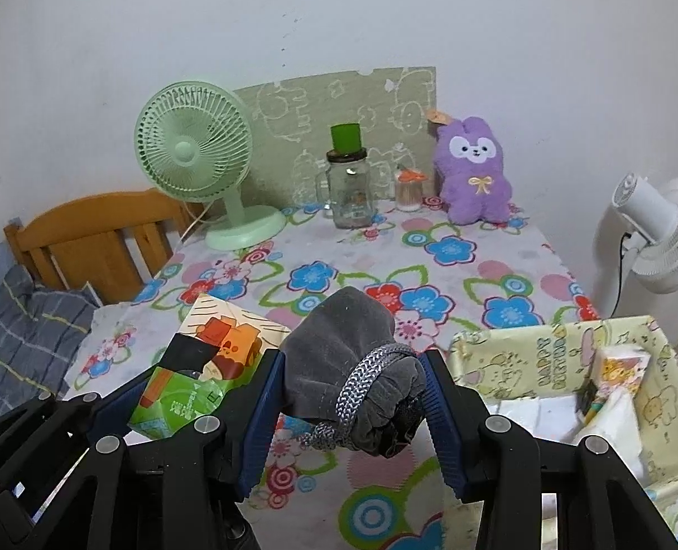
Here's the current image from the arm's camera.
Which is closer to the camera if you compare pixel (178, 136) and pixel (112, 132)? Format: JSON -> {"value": "pixel (178, 136)"}
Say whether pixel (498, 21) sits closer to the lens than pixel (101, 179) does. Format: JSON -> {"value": true}
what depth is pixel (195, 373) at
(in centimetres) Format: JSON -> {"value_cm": 12.6}
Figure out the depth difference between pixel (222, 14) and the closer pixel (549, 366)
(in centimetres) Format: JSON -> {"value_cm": 29.5}
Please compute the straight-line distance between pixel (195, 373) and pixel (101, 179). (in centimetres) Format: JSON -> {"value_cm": 92.1}
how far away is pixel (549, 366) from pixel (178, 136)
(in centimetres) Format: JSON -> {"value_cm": 56.6}
